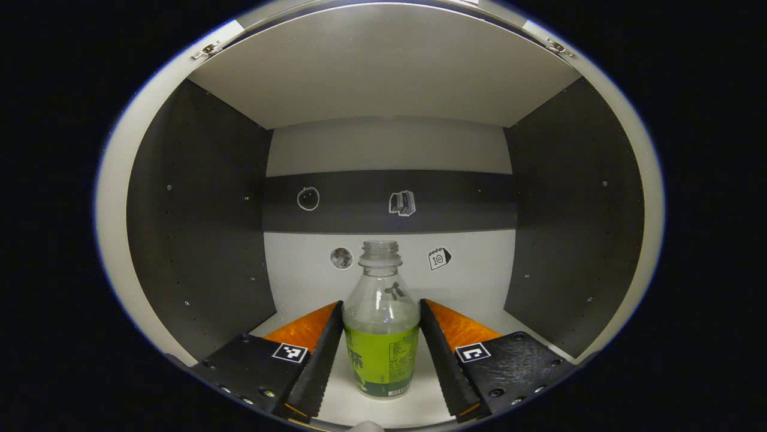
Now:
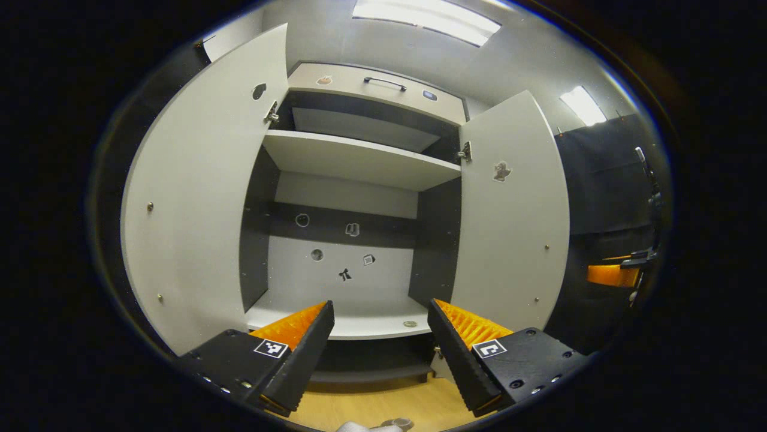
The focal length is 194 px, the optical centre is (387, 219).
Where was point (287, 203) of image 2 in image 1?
[284, 176]
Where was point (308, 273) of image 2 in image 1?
[330, 292]
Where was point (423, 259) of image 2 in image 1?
[540, 248]
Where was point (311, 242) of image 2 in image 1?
[330, 236]
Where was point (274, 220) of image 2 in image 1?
[265, 206]
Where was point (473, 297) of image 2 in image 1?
out of view
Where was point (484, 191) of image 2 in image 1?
out of view
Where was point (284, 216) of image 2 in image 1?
[281, 197]
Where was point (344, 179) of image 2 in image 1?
[371, 120]
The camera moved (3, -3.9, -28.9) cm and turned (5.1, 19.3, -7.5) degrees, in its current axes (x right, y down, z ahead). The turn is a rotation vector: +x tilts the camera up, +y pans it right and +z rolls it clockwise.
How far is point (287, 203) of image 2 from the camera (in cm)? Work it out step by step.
In image 1: (284, 176)
Lens distortion: too large to triangulate
Estimated depth: about 51.9 cm
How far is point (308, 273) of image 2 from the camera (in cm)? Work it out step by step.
In image 1: (330, 292)
Lens distortion: too large to triangulate
Estimated depth: about 53.2 cm
